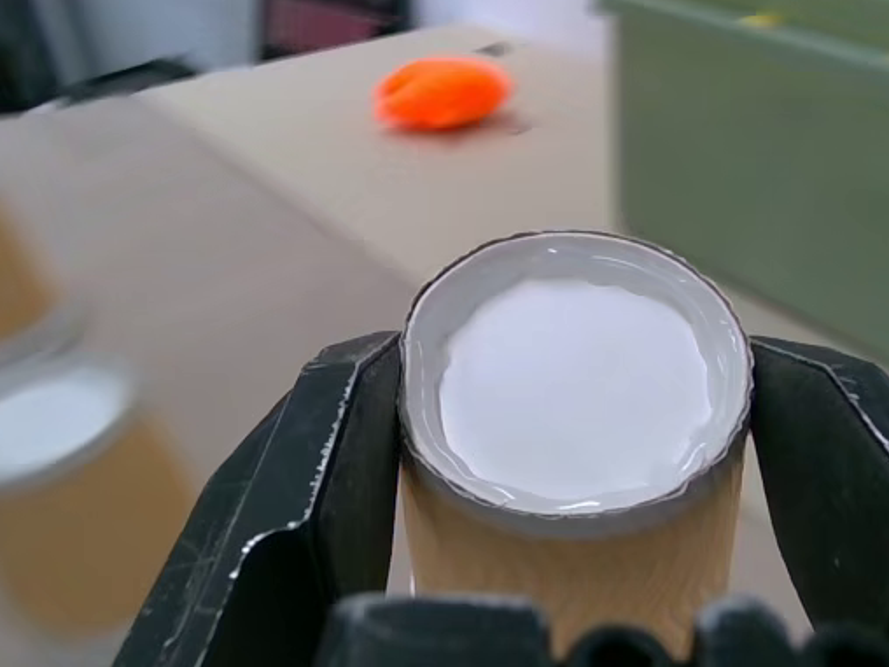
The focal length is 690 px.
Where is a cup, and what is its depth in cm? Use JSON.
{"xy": [580, 366], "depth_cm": 10.1}
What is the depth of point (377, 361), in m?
0.090
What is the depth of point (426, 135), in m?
0.596
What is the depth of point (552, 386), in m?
0.099
